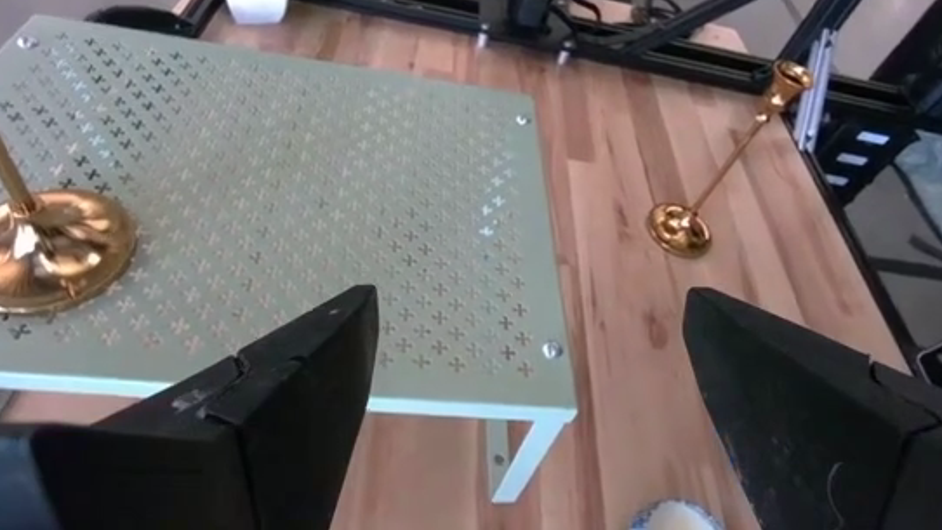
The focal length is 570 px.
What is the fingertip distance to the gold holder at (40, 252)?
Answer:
227 mm
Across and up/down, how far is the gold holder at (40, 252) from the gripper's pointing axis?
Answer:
left: 193 mm, down: 33 mm
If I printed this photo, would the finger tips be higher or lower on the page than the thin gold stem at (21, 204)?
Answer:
lower
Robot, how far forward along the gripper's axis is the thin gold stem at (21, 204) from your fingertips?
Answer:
117 mm
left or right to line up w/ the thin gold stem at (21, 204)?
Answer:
left
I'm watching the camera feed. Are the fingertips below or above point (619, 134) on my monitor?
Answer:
below
